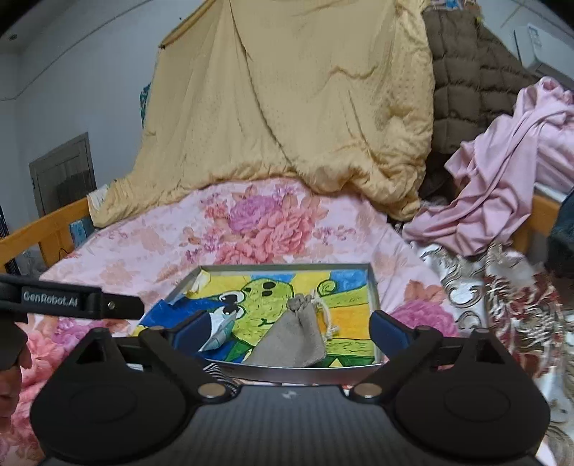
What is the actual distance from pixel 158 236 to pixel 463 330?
65.9 cm

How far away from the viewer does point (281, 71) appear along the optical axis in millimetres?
812

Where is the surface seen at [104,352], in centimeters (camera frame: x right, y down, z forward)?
(-5.9, 3.3, 6.4)

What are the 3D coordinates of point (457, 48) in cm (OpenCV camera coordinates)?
(43.6, -52.5, 44.0)

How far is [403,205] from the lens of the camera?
636 millimetres

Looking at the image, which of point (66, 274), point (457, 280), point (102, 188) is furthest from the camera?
point (102, 188)

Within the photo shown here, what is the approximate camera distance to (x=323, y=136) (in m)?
0.75

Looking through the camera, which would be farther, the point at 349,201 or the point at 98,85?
the point at 98,85

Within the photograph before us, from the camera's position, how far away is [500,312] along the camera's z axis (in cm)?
23.1

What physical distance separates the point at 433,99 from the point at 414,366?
2.347 feet

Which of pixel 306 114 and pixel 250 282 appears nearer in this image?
pixel 250 282

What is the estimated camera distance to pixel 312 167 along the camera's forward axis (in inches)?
25.09

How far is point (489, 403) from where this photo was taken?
0.04 meters

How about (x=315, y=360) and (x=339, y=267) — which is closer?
(x=315, y=360)

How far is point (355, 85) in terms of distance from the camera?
2.535 ft

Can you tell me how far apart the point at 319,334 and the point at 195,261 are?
0.38m

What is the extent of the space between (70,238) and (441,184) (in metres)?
1.07

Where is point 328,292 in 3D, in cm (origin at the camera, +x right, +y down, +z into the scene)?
(6.3, 7.4, 45.0)

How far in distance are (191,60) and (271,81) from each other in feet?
1.48

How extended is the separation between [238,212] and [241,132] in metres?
0.31

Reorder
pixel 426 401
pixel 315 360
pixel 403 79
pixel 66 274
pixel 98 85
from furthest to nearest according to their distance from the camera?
pixel 98 85, pixel 403 79, pixel 66 274, pixel 315 360, pixel 426 401

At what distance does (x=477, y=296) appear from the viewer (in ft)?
0.95

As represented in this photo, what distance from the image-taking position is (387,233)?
54.1 centimetres
